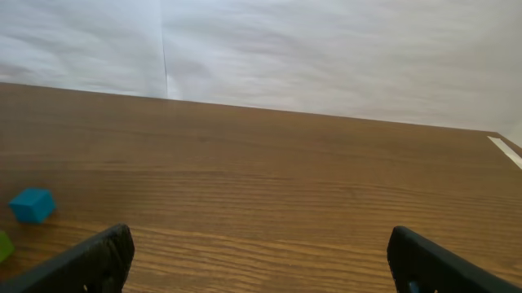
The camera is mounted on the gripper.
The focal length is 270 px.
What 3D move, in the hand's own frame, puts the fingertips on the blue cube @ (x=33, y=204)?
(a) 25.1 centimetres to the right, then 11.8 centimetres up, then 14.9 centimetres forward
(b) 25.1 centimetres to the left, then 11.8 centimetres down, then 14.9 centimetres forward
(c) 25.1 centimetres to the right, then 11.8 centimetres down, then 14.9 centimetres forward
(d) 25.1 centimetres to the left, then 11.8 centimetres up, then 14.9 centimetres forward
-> (b)
